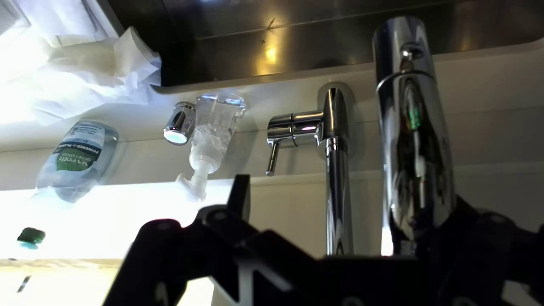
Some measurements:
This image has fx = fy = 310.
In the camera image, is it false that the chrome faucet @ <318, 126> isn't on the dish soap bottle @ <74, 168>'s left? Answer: No.
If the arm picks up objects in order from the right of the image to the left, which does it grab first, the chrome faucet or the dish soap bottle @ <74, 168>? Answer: The chrome faucet.
